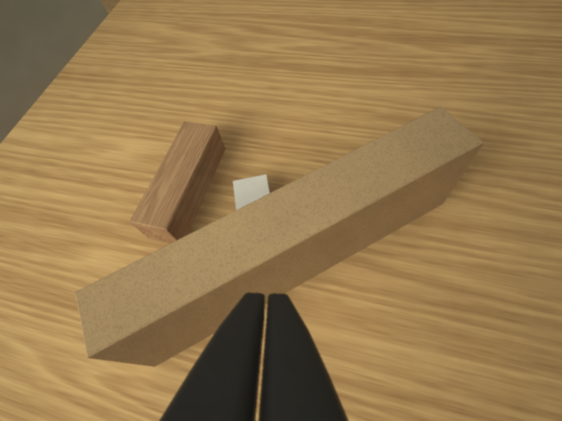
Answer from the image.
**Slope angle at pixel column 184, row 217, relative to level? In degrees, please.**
90 deg

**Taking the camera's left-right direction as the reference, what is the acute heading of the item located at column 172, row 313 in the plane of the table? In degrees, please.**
28 deg

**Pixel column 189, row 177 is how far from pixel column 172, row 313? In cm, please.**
12.4 centimetres

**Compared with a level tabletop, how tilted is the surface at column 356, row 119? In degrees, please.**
0 deg

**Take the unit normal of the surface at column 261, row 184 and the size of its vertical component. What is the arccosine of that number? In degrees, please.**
0 deg

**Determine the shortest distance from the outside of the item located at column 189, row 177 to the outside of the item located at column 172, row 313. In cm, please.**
3.9 centimetres

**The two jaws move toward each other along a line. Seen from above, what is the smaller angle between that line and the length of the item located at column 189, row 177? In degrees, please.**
76 deg

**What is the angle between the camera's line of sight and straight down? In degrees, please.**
30 deg

